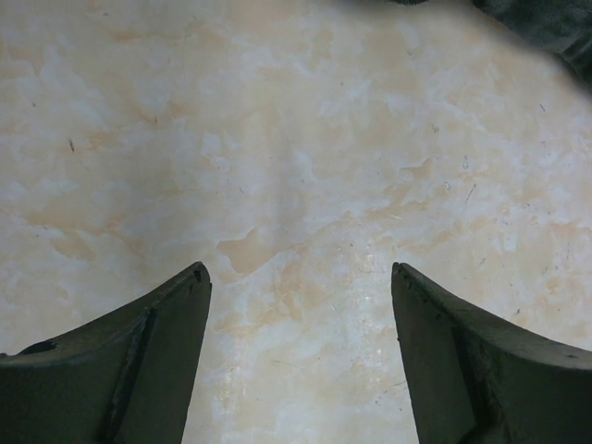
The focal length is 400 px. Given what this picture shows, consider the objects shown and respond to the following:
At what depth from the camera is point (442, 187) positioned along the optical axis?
316 mm

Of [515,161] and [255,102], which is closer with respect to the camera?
[255,102]

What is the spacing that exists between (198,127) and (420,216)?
179mm

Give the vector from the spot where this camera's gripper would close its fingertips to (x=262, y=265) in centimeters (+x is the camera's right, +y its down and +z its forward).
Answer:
(-2.5, 1.2, 13.6)

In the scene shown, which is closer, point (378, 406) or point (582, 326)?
point (378, 406)

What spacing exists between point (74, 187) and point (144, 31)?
116 mm

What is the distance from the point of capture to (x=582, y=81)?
0.347m

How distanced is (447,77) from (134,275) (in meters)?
0.281

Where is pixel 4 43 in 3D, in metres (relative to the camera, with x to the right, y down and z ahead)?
(-0.186, -0.114, 0.254)

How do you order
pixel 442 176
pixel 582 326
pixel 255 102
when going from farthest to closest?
pixel 582 326 → pixel 442 176 → pixel 255 102

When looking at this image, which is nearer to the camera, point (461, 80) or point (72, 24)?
point (72, 24)

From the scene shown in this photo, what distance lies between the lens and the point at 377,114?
0.306 metres

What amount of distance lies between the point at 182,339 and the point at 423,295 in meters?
0.070

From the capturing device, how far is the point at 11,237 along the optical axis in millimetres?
252

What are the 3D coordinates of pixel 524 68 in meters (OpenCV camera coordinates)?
(0.195, -0.130, 0.335)

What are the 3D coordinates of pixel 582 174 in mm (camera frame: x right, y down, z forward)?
(251, -42, 345)

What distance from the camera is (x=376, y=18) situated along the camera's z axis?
0.308 m

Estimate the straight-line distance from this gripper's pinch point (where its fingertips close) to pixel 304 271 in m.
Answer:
0.143

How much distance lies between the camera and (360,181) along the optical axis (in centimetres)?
30.2

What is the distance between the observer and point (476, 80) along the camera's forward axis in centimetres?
32.5

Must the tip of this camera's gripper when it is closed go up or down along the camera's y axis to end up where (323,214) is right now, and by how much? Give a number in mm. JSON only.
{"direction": "up", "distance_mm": 25}

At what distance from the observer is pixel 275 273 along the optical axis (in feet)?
0.941

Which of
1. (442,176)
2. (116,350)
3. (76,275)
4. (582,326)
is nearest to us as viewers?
(116,350)

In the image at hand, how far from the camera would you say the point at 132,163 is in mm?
269

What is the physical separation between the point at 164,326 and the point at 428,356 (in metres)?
0.070

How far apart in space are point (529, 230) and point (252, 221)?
232 millimetres

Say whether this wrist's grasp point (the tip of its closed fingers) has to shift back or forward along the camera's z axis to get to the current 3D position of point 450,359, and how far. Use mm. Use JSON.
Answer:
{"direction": "back", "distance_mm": 58}
